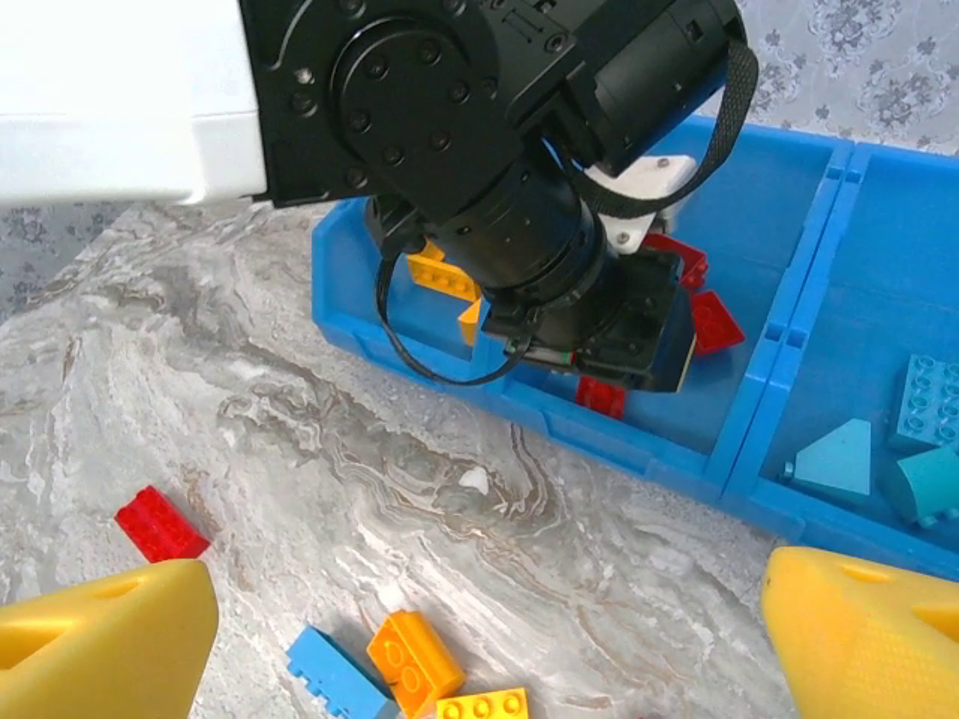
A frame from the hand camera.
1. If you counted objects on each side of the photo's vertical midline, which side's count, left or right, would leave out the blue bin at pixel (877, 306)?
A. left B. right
A.
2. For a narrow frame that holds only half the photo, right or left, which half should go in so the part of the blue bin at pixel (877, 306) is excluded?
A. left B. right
A.
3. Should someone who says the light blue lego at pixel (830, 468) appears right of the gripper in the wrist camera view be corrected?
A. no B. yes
A.
